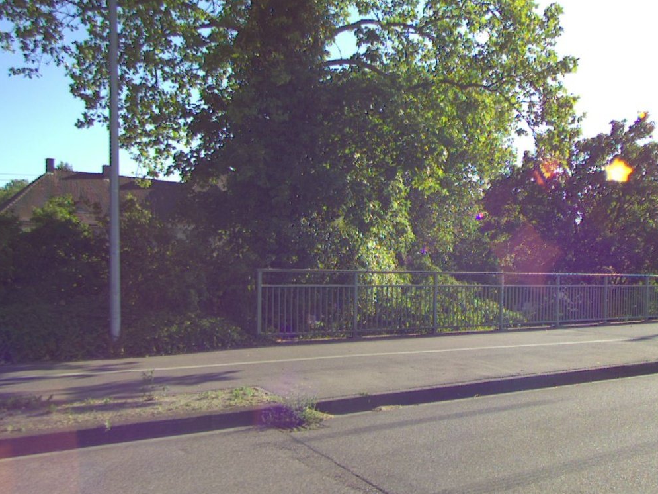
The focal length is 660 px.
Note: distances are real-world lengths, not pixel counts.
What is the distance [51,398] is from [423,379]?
4.42 meters

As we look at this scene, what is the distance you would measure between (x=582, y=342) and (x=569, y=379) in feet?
10.4

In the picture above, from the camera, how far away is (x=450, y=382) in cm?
837

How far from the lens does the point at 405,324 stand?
13.7 m

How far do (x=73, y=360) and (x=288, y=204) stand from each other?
15.5 feet

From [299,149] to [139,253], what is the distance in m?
4.13

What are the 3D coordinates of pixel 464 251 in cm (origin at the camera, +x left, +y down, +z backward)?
(-902, 29, -4309)

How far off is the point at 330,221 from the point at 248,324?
4995 mm

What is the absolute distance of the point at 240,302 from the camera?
40.5ft

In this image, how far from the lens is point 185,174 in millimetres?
15165

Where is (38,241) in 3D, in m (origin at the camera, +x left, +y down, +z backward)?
(5.15, -0.08, -11.91)

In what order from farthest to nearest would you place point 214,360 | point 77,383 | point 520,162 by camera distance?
point 520,162, point 214,360, point 77,383

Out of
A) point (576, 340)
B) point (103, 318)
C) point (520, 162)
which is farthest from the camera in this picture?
point (520, 162)

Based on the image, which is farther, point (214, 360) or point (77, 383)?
point (214, 360)

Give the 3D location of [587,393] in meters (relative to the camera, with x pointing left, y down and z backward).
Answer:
(-3.39, 1.84, -8.39)

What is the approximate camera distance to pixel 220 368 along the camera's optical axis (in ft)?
29.6

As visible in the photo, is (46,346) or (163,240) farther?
(163,240)

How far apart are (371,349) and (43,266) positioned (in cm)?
589

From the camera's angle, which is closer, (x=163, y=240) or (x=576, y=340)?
(x=576, y=340)

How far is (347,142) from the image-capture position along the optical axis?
52.7ft

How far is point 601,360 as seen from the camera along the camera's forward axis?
1025 cm

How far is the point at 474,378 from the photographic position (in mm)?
8640

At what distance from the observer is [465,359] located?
32.7 feet
